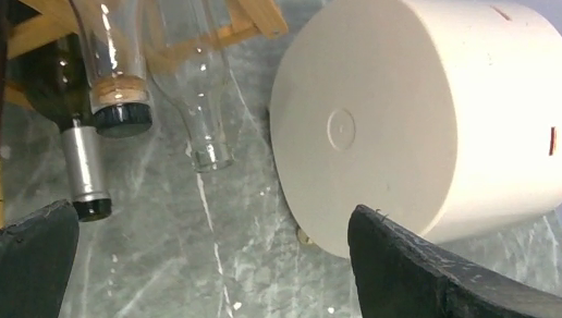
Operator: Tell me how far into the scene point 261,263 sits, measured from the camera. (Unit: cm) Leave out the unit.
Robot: 48.8
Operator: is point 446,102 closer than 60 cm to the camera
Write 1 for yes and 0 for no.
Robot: 1
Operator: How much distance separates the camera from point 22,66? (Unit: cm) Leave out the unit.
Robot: 33.2
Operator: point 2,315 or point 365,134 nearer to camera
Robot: point 2,315
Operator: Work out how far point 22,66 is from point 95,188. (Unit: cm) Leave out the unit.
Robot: 10.7
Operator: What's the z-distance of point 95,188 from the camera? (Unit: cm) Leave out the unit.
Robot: 33.4
